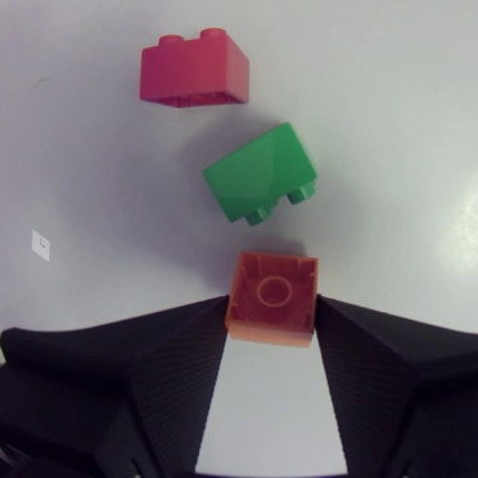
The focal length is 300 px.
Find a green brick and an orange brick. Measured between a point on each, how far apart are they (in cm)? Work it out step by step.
Green brick: at (259, 173), depth ~ 9.0 cm
Orange brick: at (271, 299), depth ~ 13.3 cm
Offset across the image ~ 4.9 cm
Depth offset = 13.3 - 9.0 = 4.3 cm
Total distance = sqrt(offset across the image**2 + depth offset**2) = sqrt(4.9**2 + 4.3**2) = 6.5 cm
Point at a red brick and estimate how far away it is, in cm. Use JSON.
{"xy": [195, 69], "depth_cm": 8.3}
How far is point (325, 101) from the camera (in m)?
0.111
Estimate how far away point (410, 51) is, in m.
0.100
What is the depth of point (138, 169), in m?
0.127
